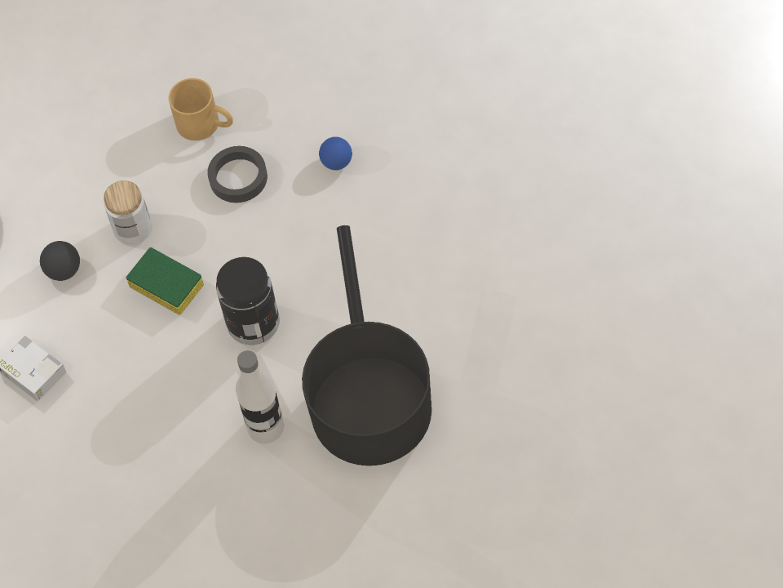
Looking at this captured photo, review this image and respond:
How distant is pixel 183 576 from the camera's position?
330.7cm

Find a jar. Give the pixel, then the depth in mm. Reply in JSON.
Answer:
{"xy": [127, 212], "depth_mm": 3525}

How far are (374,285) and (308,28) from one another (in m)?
0.546

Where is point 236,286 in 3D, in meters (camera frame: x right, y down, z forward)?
(-0.245, -0.012, 3.385)

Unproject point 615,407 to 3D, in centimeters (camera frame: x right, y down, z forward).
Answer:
(35.6, 18.0, 339.8)

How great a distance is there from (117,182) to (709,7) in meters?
1.088

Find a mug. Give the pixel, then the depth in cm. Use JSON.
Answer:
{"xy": [196, 109], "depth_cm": 373.4}

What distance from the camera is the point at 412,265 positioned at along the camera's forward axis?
3.553 meters

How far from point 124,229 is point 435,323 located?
0.544 metres

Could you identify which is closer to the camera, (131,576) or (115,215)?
(131,576)

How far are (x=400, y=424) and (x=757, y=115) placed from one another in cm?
87.4

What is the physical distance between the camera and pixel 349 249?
341.7cm

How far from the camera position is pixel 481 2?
3810 millimetres

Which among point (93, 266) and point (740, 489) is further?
point (93, 266)

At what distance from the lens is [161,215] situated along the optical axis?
363.6 centimetres

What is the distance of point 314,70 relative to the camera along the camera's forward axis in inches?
148.13

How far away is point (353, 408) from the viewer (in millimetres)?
3425

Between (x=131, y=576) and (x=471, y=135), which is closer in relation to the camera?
(x=131, y=576)

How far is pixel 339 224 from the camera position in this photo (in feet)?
11.816
